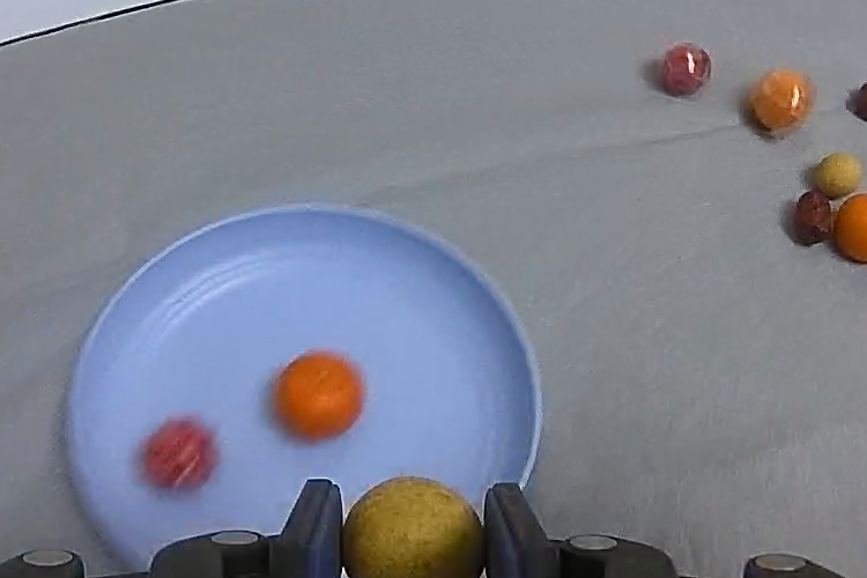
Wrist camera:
Query: Which way should I push the red fruit located at (179,452) to get it closer to the orange fruit located at (316,395): right or left, from the camera's view?
Result: right
Query: Copying the photo's arrangement of the yellow ball-shaped fruit located at (414,546) and the red fruit located at (179,452) onto a shelf, which side would the yellow ball-shaped fruit located at (414,546) occupy, left or right?
Result: right
Query: Assuming identical actual sizes, which would cover fewer pixels: the orange fruit located at (316,395) or the yellow ball-shaped fruit located at (414,546)?
Result: the orange fruit
Query: Where should a robot be, left or right of the blue plate located at (237,262), to pull it away from the side edge of the picture it's nearest?
Result: right
Query: Pushing the blue plate located at (237,262) from its right side in the image, would it travel toward the edge or the middle of the photo?
Result: the edge
